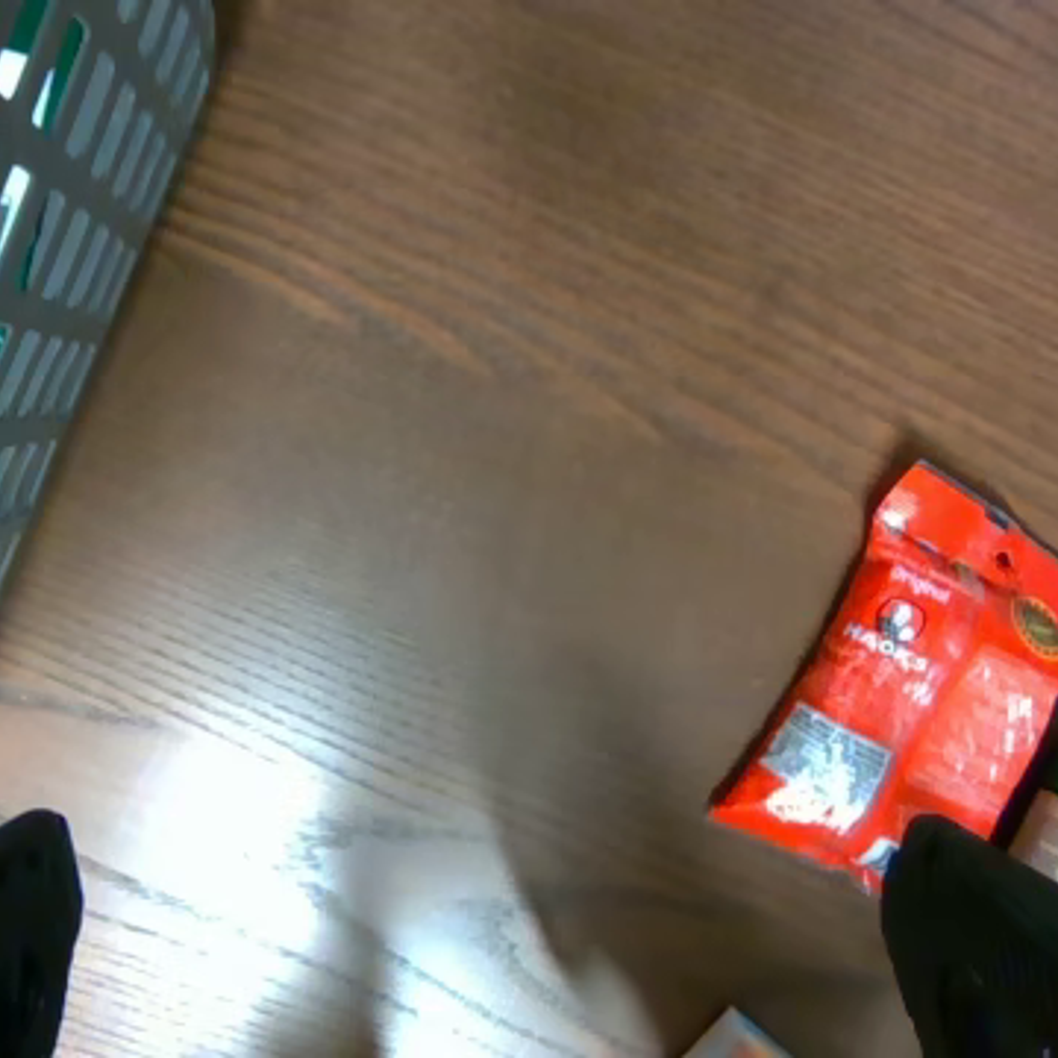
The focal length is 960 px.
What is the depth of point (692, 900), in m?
0.412
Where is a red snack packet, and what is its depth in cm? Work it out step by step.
Position in the image: (974, 621)
Edges: (833, 866), (1019, 529)
Size in the image = sqrt((1019 - 833)^2 + (866 - 529)^2) = 385 px
True size ≈ 15.9 cm
Depth = focal length * true size / size in the image = 960 * 15.9 / 385 = 39.6 cm
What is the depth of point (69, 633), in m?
0.393
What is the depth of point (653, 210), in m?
0.389
